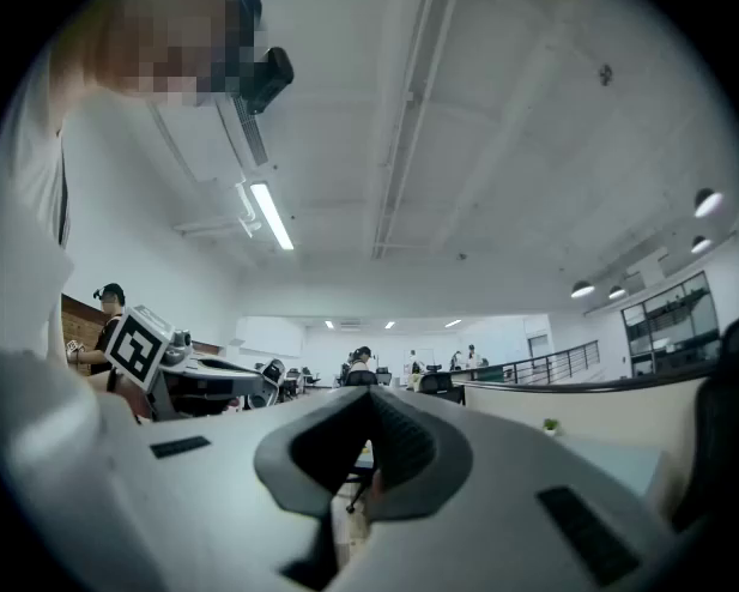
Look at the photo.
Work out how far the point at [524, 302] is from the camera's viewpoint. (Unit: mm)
3671 mm
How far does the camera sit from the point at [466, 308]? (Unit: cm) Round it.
357 cm
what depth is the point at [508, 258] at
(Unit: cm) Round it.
391 cm
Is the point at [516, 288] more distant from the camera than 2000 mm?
yes
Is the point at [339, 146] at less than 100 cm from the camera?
no
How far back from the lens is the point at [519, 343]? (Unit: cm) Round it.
492 cm
